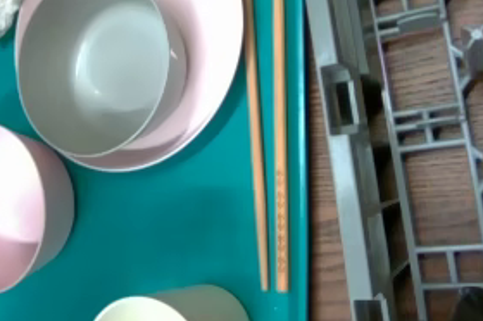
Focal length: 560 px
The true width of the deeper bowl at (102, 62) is 0.113 meters.
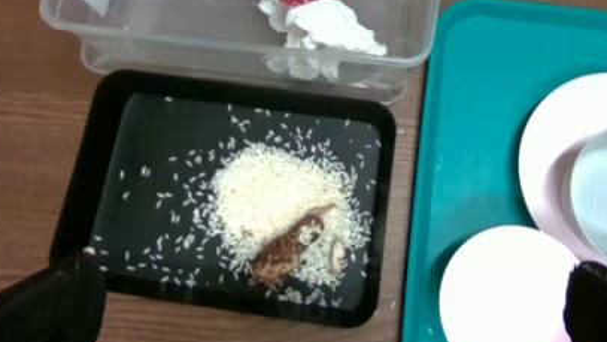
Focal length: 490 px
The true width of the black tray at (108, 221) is 0.191 meters.
